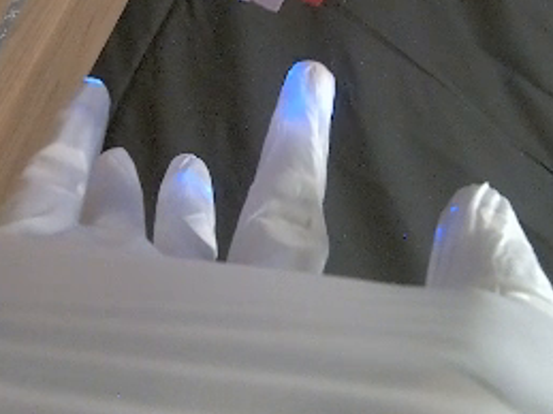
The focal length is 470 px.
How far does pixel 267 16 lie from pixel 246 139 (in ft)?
0.533

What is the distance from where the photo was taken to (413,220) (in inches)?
28.21

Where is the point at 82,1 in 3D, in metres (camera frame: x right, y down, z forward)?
(-0.206, -0.201, 0.475)

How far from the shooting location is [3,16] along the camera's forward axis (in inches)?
13.65

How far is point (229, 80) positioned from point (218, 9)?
90mm

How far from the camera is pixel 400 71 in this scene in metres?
0.702

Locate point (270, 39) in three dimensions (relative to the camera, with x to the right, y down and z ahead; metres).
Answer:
(-0.012, -0.217, 0.658)

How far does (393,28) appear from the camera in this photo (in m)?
0.697

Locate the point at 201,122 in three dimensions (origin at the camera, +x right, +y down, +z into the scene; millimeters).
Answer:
(-106, -108, 645)

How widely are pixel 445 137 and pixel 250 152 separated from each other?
290 mm

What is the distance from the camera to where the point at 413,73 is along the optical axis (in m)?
0.707

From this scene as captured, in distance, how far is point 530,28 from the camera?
747 mm

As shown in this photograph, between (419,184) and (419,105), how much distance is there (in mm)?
107

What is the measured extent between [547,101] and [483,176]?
149mm

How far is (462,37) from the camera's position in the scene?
28.45 inches

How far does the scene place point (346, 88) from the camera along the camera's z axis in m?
0.685

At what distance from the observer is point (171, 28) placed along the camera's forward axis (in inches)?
24.82
